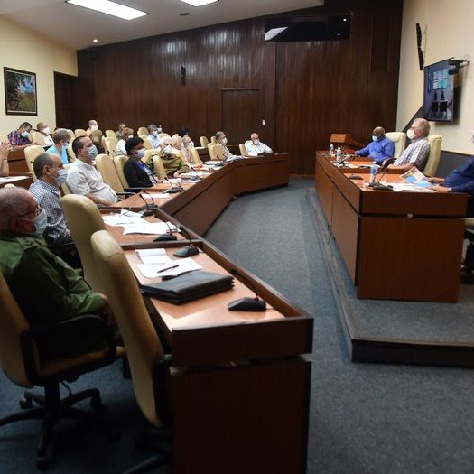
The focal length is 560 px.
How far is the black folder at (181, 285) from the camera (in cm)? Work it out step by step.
Edge pixels: (151, 297), (230, 275)
Actual size parallel to the image plane ≈ 30.2 cm
Size in the image = √((230 − 151)² + (297 − 275)²) = 82 px
Depth = focal length × actual size ÷ size in the image = 560 × 30.2 ÷ 82 = 206.2 cm
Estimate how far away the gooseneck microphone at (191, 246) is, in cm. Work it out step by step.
Edge pixels: (182, 226), (182, 258)
Actual size parallel to the image plane ≈ 14.8 cm
Size in the image = 258 − 226 = 32 px
Depth = focal length × actual size ÷ size in the image = 560 × 14.8 ÷ 32 = 259.0 cm
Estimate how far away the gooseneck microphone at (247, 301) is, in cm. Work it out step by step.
Edge pixels: (234, 269), (234, 311)
Actual size parallel to the image plane ≈ 13.9 cm
Size in the image = 311 − 269 = 42 px
Depth = focal length × actual size ÷ size in the image = 560 × 13.9 ÷ 42 = 185.3 cm
